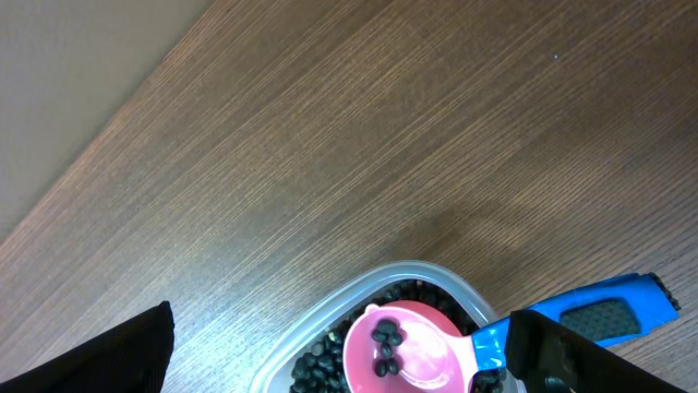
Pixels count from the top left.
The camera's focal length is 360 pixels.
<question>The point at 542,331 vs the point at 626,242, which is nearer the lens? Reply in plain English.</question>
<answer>The point at 542,331 is the nearer one.</answer>
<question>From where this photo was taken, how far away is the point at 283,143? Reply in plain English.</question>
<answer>Approximately 303 mm.</answer>
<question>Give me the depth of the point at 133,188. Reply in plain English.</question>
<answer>About 349 mm.</answer>
